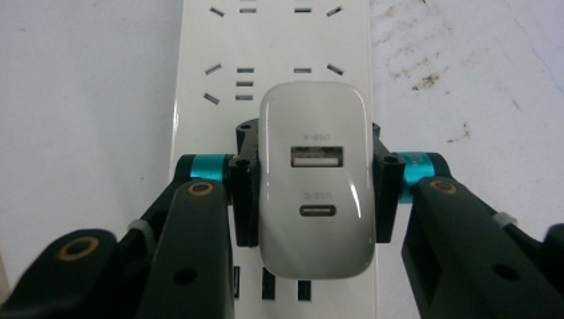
the white USB charger at <314, 180> range from camera - 8.6 cm
the power strip at <273, 40> distance from viewpoint - 12.9 cm
the surface at <385, 205> camera depth - 8.7 cm
farther object (the surface at <507, 32> | the surface at <197, 275>) - The surface at <507, 32>
